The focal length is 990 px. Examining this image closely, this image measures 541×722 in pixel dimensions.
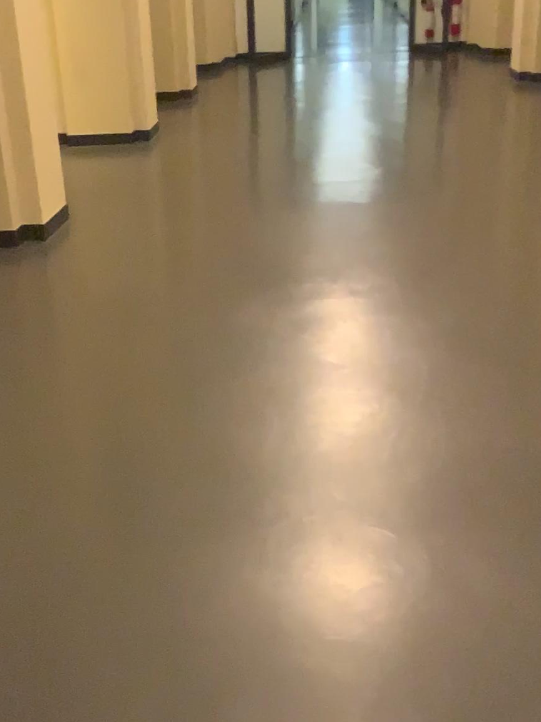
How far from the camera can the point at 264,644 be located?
2150mm

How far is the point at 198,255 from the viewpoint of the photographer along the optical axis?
197 inches

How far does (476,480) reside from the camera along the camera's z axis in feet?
9.27

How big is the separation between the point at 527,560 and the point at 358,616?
1.58 ft

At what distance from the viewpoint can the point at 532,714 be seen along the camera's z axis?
1.93 metres

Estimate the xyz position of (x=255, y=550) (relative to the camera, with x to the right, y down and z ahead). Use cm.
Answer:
(-4, 48, 252)

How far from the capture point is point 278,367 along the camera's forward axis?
365cm

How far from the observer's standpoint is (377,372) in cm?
359

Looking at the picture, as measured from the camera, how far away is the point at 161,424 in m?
3.24

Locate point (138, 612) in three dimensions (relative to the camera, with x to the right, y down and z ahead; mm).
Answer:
(-309, 585, 2272)

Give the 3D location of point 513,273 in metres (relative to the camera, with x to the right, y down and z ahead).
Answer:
(1.10, -0.39, 4.61)

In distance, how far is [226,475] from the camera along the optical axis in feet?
9.52

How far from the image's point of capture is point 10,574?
7.99 feet
